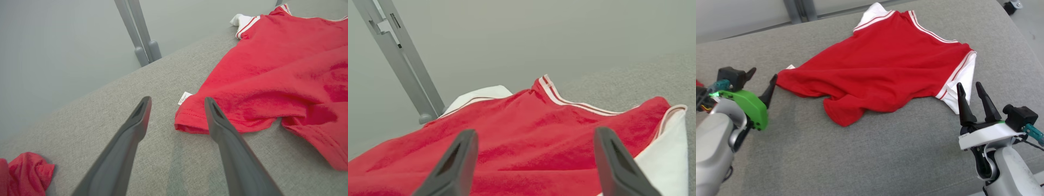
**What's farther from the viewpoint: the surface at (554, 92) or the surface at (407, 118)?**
The surface at (407, 118) is more distant.

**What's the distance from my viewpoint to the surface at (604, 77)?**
About 41.6 cm.

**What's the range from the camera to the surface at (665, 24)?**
The surface at (665, 24) sits about 73.9 cm away.

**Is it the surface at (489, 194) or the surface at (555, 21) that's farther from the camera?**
That's the surface at (555, 21).

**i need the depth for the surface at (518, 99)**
Approximately 38.9 cm.

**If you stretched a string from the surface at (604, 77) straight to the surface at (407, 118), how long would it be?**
Somewhere around 58.6 cm.

